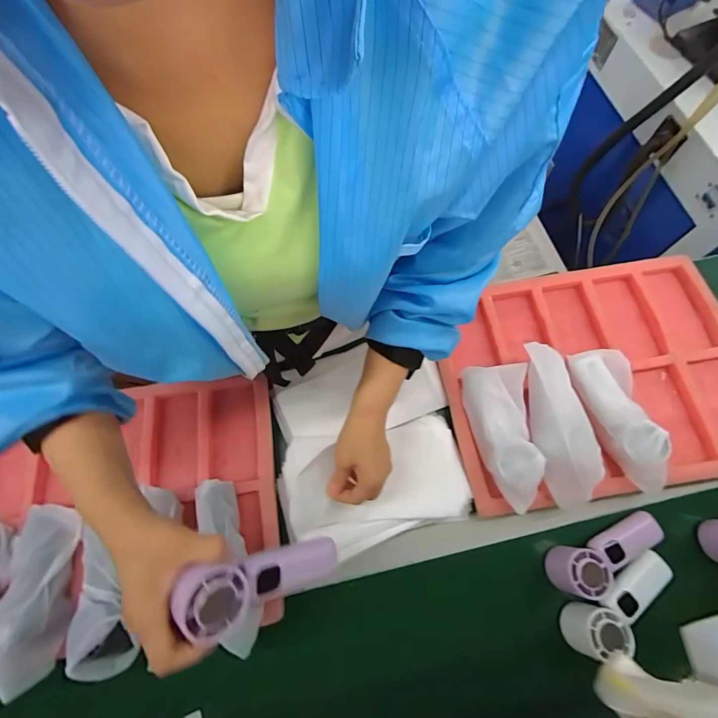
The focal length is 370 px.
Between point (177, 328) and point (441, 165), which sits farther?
point (177, 328)

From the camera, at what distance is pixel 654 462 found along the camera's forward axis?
17.81 inches

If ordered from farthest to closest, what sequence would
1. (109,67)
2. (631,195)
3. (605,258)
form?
(605,258) → (631,195) → (109,67)

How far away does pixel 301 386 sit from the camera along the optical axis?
1.834 feet

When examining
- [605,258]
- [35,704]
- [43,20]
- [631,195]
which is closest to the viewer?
[43,20]

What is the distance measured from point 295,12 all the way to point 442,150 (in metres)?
0.087

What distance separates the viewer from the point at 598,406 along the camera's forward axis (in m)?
0.497

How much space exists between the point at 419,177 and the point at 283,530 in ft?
1.526

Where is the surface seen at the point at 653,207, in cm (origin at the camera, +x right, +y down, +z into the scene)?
(65.6, -33.8, 81.9)

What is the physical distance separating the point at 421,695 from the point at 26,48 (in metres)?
0.748

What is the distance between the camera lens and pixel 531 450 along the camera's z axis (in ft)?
1.529

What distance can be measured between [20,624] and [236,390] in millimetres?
351

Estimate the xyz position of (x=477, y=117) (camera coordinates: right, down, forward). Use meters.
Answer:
(0.058, -0.117, 0.179)

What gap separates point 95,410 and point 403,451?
0.356 m

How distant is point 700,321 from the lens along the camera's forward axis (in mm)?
567

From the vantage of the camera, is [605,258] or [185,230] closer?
[185,230]

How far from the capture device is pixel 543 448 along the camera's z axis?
48.0 cm

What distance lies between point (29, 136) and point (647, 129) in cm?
104.5

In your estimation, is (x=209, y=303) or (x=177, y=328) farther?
(x=177, y=328)

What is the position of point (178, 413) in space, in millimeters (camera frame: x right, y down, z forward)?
(-278, 84, 567)

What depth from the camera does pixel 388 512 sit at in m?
0.490

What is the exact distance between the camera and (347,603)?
0.606 metres

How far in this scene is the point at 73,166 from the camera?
14.3 centimetres
